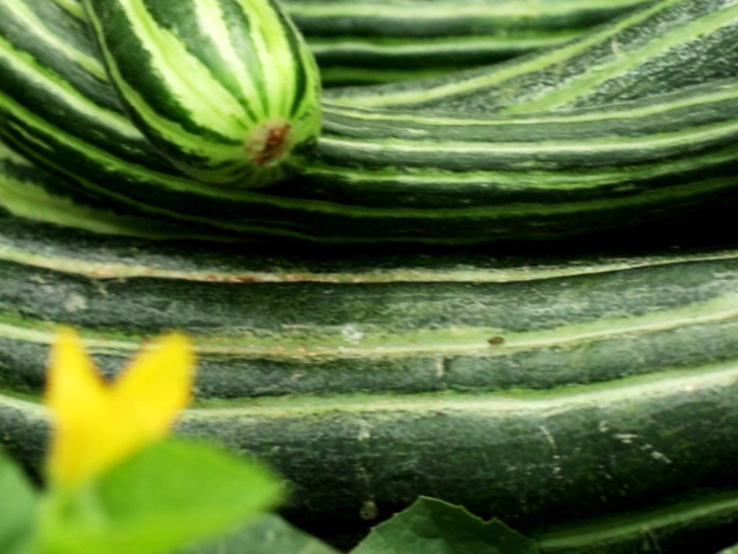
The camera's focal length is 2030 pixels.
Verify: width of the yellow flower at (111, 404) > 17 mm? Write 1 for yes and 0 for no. 1
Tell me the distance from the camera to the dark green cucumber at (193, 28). About 601 mm.
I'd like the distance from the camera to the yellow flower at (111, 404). About 438 mm.
